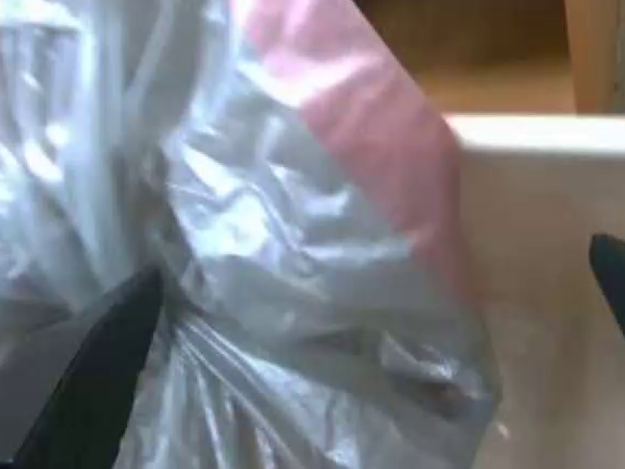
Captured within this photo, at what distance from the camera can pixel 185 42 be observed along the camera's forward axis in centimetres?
13.8

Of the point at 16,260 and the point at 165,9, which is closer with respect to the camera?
the point at 165,9

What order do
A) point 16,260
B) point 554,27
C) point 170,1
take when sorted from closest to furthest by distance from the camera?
point 170,1, point 16,260, point 554,27

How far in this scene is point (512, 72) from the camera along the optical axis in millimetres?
489

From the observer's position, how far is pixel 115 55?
0.460ft

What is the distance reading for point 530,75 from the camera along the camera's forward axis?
477mm

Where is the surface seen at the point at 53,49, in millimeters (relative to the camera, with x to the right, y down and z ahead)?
(-70, -38, 145)

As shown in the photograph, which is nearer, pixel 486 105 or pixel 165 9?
pixel 165 9

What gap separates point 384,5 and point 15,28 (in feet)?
1.718

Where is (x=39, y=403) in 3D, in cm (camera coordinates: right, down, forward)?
(-4.3, 2.0, 8.4)

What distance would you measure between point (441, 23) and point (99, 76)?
1.591 ft

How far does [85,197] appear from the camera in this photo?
14.8 cm

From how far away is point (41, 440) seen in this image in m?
0.081

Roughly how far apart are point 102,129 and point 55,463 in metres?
0.077

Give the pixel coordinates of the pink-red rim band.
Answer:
[325, 70]

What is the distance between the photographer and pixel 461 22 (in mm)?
547

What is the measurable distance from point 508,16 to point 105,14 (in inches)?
18.61

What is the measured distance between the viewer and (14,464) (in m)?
0.075
